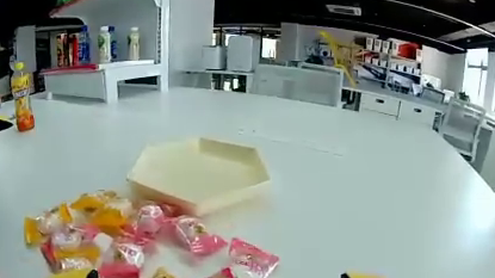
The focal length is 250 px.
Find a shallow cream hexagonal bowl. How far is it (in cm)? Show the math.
Position in the image: (200, 173)
Edge pixels: (131, 189), (264, 164)
Span in the image = √((264 − 131)² + (189 − 164)²) = 135 px
Actual span ≈ 20.1 cm
Depth = focal length × actual span / span in the image = 250 × 20.1 / 135 = 37.2 cm
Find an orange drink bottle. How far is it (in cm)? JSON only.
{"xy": [22, 102], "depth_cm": 59.2}
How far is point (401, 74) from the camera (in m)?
4.851
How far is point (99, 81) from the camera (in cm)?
96.3
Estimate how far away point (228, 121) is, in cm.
72.9
